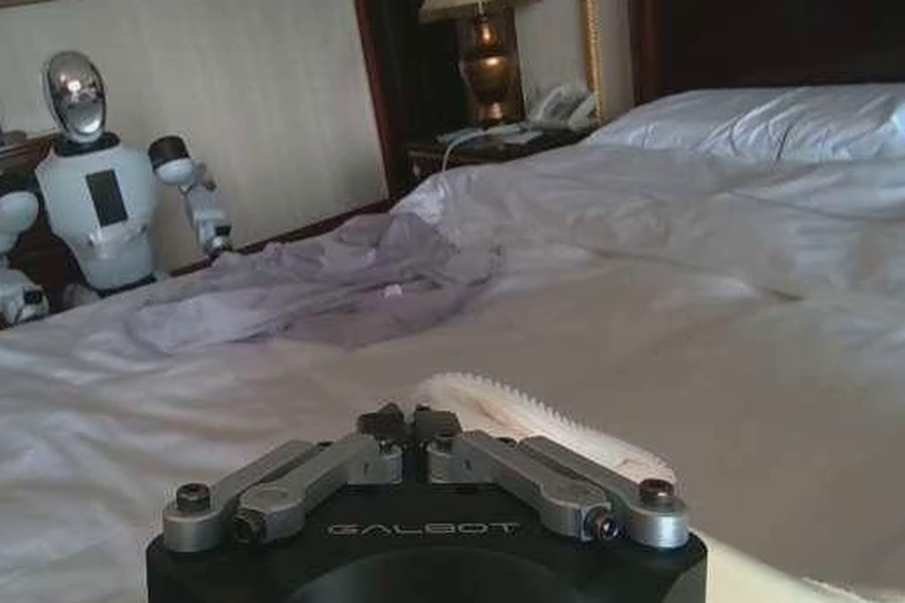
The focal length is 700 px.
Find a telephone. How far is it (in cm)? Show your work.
Location: (567, 106)
Opposite edges: (530, 106), (595, 106)
Apparent size = 595 − 530 = 65 px
Physical size ≈ 21.1 cm
Depth = focal length × physical size ÷ apparent size = 700 × 21.1 ÷ 65 = 227.2 cm
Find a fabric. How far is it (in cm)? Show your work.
Location: (383, 277)
Opposite edges: (140, 341), (487, 247)
Apparent size = √((487 − 140)² + (341 − 247)²) = 360 px
Physical size ≈ 62.8 cm
Depth = focal length × physical size ÷ apparent size = 700 × 62.8 ÷ 360 = 122.1 cm
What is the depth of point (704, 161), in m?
1.41
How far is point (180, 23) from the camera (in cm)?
321.4
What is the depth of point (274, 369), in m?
0.97
